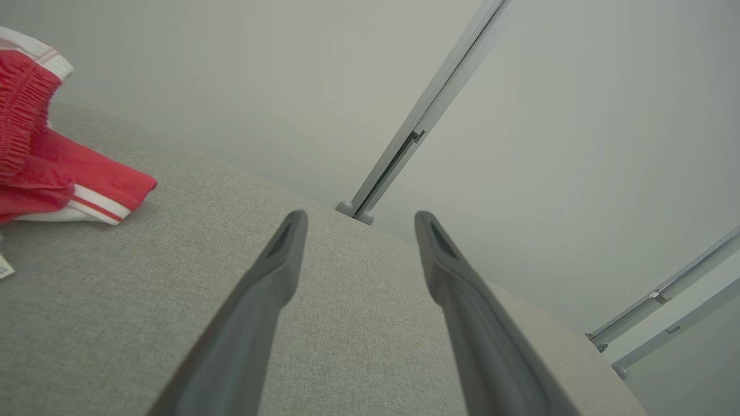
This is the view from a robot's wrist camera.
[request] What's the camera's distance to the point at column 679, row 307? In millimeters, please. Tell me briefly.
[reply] Around 965 mm.
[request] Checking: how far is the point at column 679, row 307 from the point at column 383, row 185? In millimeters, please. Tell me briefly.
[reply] 1192 mm
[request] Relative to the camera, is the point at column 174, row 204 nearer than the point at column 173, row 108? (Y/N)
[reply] Y.
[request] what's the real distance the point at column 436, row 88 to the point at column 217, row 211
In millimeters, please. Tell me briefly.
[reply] That's roughly 525 mm.
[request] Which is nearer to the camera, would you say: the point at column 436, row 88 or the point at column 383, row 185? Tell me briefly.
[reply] The closer one is the point at column 436, row 88.
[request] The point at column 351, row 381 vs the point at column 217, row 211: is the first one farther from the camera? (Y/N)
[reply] N.
